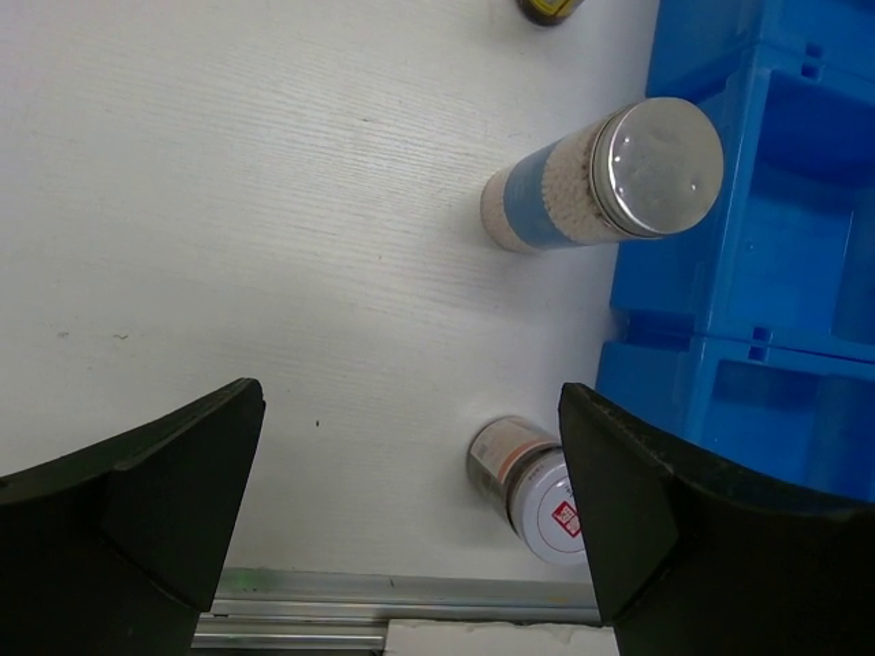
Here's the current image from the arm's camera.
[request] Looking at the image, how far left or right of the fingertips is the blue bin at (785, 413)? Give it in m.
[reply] 0.295 meters to the right
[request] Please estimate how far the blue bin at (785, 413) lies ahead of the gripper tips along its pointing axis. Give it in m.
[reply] roughly 0.143 meters
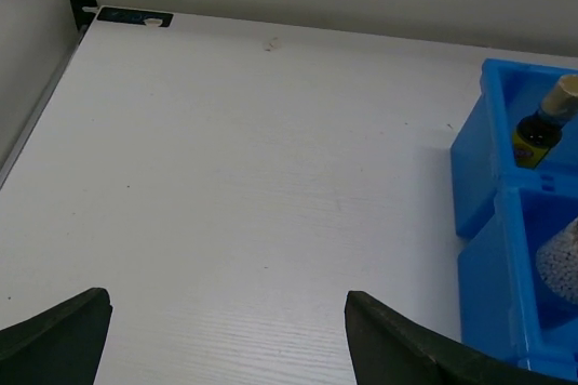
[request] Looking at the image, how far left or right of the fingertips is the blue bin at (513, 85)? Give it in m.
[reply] 0.278 meters to the right
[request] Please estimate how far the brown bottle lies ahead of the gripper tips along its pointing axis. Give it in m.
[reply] roughly 0.233 meters
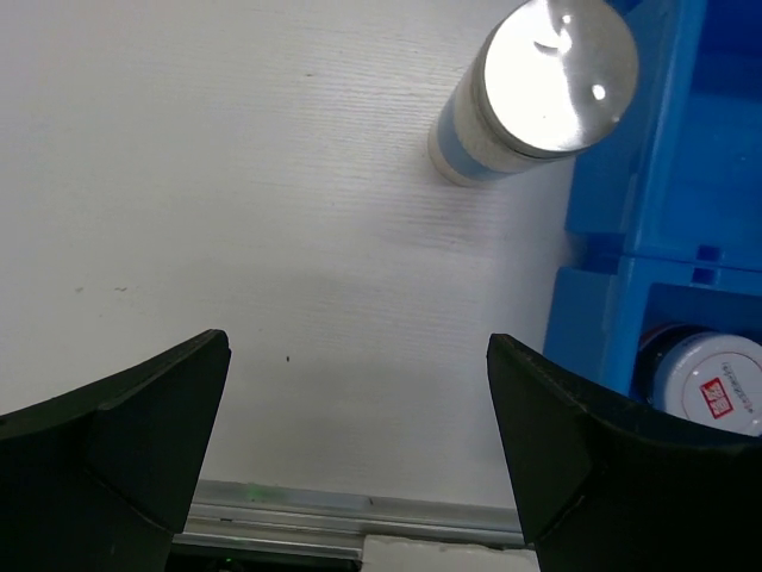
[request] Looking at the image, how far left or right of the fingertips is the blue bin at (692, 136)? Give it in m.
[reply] 0.220 meters to the right
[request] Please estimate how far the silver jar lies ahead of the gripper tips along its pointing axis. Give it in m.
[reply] roughly 0.082 meters
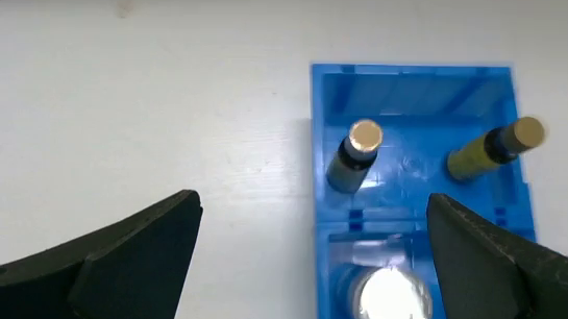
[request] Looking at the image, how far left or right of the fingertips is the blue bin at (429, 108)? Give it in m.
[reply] 0.127 meters to the right
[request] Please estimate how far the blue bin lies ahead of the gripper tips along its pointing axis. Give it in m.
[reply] roughly 0.270 meters
